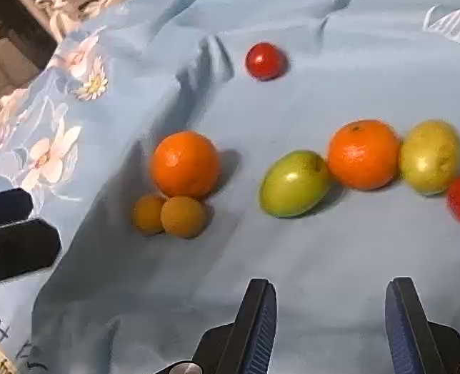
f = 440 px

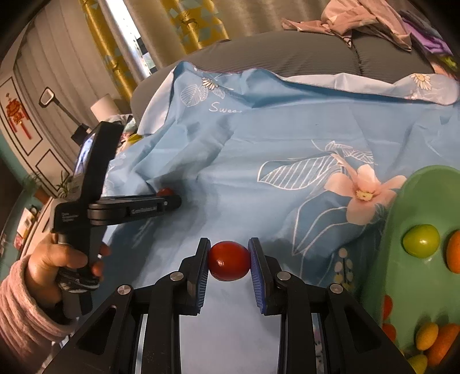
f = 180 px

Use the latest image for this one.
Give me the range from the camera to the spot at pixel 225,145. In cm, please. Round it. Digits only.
30
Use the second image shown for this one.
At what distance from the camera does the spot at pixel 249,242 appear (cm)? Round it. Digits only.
12
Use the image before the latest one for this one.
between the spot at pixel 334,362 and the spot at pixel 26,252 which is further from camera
spot at pixel 334,362
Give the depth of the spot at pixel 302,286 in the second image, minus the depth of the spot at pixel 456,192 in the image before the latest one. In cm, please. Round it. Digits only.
-13
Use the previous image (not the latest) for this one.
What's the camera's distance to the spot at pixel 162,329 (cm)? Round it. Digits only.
20
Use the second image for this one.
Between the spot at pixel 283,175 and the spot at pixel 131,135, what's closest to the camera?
spot at pixel 283,175
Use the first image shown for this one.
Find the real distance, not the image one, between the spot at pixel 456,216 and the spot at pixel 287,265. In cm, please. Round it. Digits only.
9
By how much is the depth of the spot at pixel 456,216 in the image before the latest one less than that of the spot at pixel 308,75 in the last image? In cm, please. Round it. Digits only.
12
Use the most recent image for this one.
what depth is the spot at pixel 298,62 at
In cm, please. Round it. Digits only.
31
